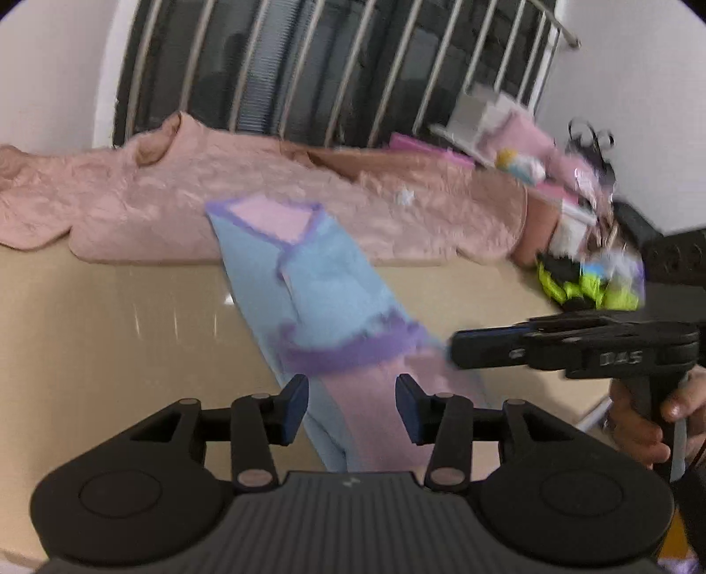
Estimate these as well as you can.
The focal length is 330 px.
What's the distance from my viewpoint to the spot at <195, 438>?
About 7.5 cm.
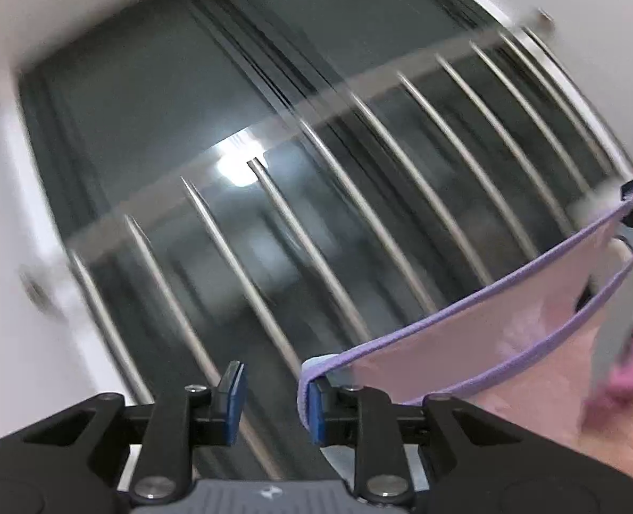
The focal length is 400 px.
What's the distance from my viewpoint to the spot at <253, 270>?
About 80.6 cm.
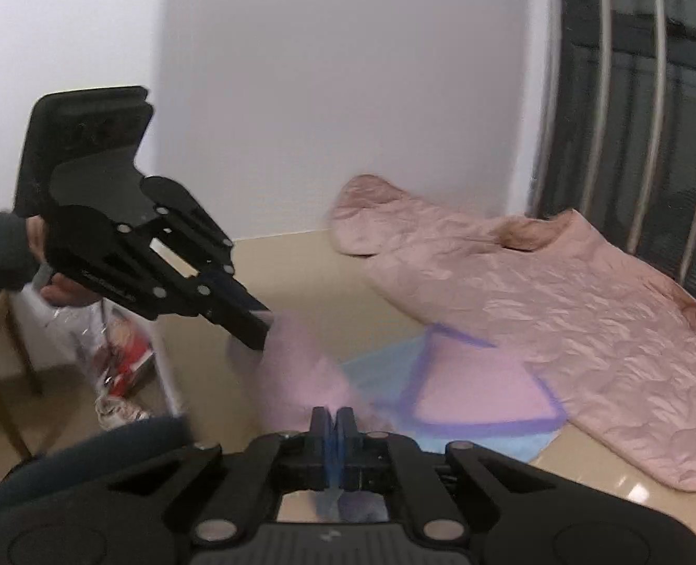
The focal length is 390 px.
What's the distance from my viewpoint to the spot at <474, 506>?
About 6.5 cm.
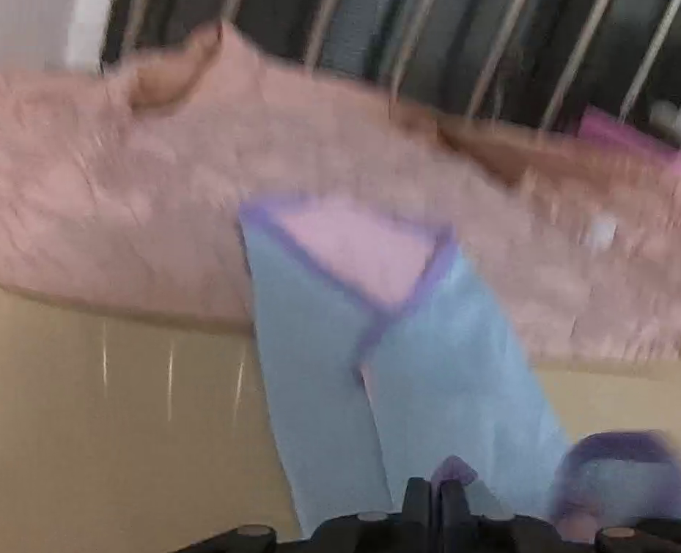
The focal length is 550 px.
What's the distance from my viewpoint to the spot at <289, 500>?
About 19.5 cm.
